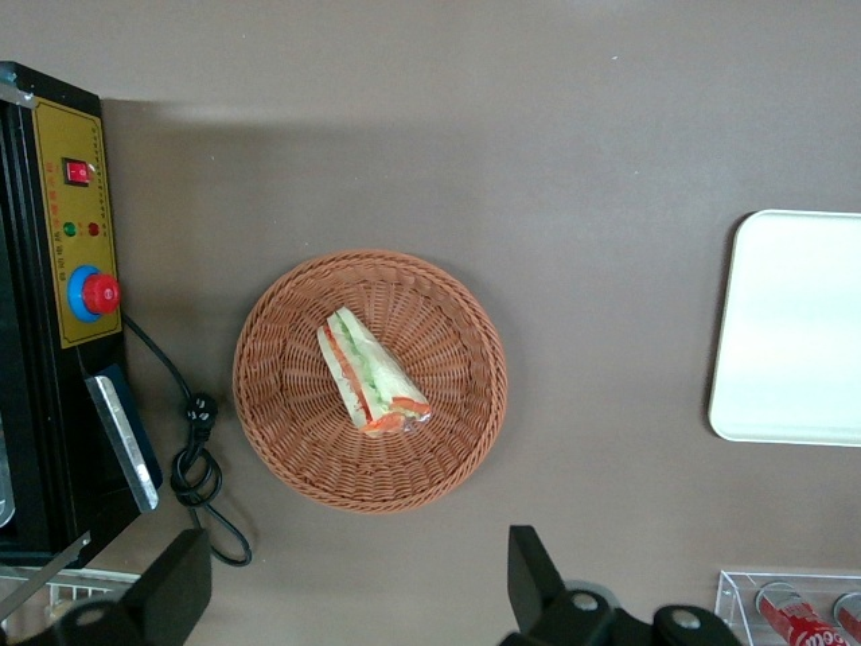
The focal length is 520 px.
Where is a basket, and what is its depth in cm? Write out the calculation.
Position in the image: (276, 417)
Edges: (233, 382), (506, 382)
Apparent size = 506 - 233 = 273 px
Physical size ≈ 29.3 cm
Distance from the camera = focal length × physical size / apparent size = 520 × 29.3 / 273 = 55.8 cm
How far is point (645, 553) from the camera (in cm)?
64.4
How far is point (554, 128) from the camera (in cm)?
56.2
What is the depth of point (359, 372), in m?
0.518
